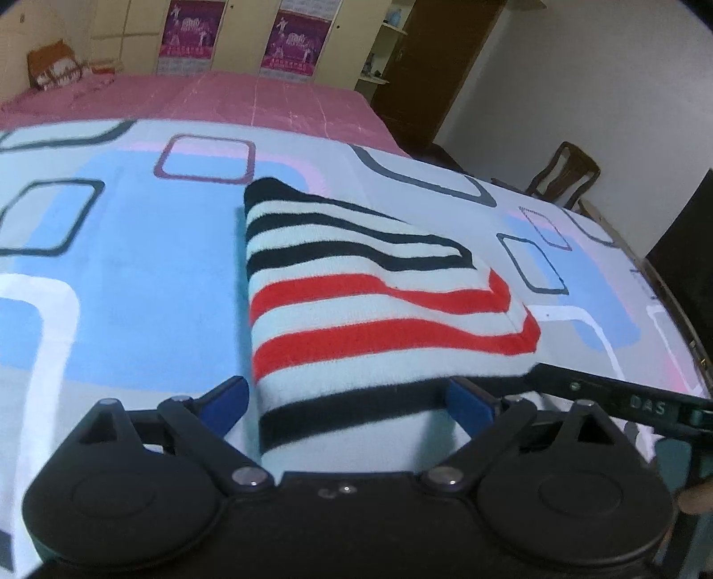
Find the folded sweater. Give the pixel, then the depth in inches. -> (x=357, y=312), 6.8 inches
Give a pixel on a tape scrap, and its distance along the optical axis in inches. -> Can't see any tape scrap
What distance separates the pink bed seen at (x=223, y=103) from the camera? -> Roughly 41.1 inches
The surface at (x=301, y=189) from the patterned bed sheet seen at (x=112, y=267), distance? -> Roughly 8.0 inches
